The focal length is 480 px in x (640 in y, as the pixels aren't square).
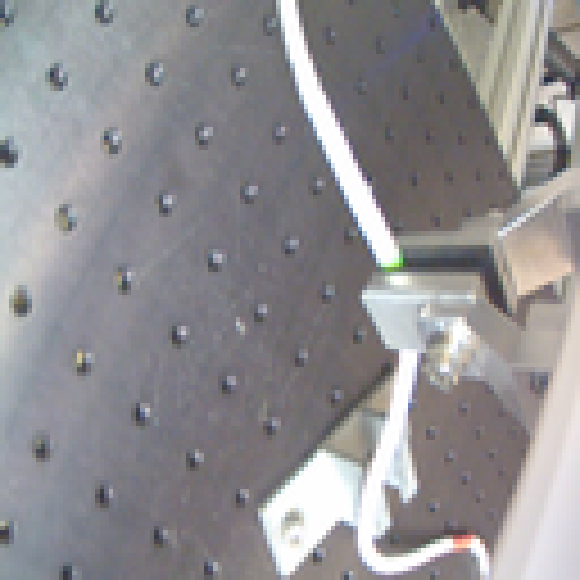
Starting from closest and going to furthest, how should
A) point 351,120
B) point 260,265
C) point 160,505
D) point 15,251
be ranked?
point 15,251 < point 160,505 < point 260,265 < point 351,120

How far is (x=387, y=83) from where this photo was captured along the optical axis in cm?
23.3

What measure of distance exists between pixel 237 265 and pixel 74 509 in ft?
0.29

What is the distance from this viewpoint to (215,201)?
6.81 inches

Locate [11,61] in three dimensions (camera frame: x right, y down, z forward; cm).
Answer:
(-8.6, -5.4, 12.7)

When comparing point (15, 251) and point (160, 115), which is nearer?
point (15, 251)

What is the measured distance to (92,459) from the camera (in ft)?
0.47

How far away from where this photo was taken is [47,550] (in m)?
0.13

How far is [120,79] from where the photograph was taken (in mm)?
150

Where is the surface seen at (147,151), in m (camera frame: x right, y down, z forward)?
(-0.048, -0.035, 0.156)

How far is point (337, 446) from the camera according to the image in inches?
8.04

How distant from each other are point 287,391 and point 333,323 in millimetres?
32

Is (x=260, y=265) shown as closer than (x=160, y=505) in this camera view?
No

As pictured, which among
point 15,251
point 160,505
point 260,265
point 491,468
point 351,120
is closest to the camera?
point 15,251

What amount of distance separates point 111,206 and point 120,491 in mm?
72

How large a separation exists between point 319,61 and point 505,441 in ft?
0.79

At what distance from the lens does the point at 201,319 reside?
0.17 metres

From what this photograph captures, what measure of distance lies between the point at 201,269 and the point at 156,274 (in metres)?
0.02

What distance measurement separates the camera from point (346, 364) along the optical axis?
214 millimetres

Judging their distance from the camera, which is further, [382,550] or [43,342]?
[382,550]

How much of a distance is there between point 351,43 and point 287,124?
0.177 feet

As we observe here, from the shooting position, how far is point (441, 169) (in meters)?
0.26

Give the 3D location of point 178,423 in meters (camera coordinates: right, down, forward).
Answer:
(-0.038, 0.036, 0.164)
